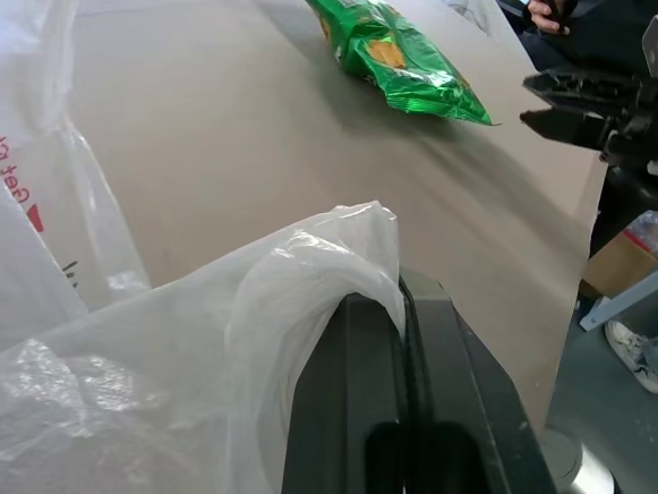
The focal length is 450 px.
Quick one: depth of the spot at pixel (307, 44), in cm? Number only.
40.2
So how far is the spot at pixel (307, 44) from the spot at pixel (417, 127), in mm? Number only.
125
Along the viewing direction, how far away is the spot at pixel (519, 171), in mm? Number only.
401
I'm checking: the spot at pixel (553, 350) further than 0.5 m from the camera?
nope
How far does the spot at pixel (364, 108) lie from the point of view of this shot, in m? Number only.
0.368
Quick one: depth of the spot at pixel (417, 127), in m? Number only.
0.383
